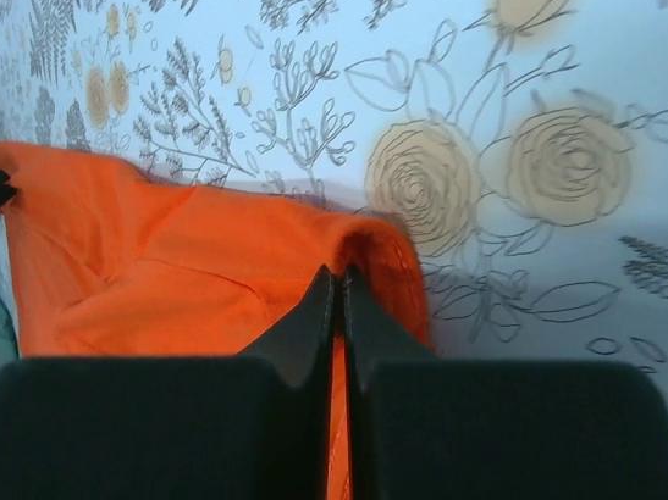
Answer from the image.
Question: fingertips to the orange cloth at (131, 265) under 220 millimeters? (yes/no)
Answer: yes

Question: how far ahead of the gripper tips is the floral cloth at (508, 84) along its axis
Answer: 14 millimeters

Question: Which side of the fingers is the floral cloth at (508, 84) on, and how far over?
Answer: right 40 millimeters

